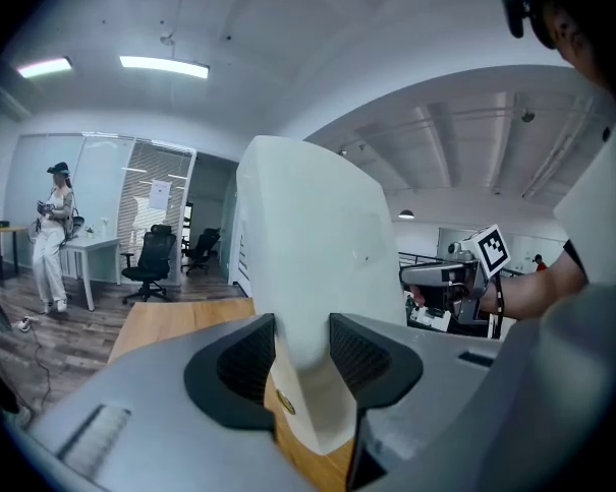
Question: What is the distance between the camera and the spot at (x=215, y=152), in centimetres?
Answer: 218.7cm.

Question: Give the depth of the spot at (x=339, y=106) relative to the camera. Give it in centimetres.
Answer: Estimated at 104.8cm.

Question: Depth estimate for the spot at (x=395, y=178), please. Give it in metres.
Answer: It's about 4.623m away.

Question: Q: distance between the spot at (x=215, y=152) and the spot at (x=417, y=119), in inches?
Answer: It's about 151.0in.

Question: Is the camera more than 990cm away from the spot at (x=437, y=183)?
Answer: No.

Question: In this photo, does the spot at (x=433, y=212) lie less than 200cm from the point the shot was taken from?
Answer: No.

